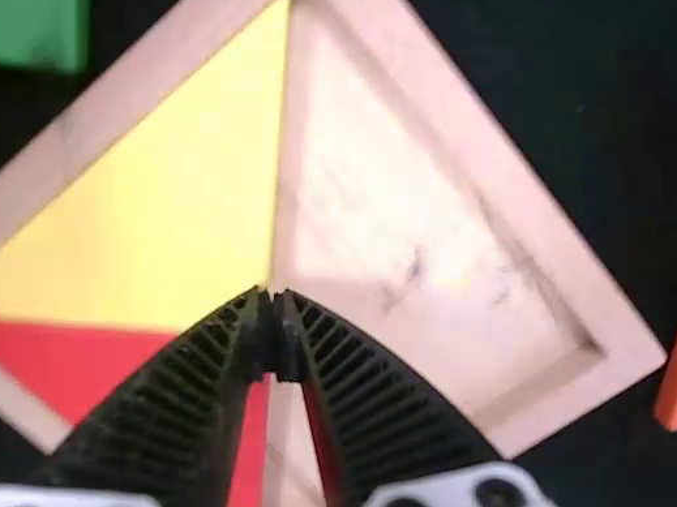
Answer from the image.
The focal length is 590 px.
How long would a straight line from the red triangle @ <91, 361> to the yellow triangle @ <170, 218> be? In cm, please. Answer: 3.6 cm
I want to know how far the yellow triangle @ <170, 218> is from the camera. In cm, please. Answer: 11.8 cm
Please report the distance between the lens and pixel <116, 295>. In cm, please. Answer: 12.2 cm
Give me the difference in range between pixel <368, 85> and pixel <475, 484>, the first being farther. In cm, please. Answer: 3.3 cm
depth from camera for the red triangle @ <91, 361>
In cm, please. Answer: 12.5 cm
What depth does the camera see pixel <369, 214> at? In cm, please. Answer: 12.2 cm
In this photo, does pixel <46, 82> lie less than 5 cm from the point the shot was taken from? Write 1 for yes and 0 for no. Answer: 0
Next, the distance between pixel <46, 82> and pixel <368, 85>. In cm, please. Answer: 6.1 cm
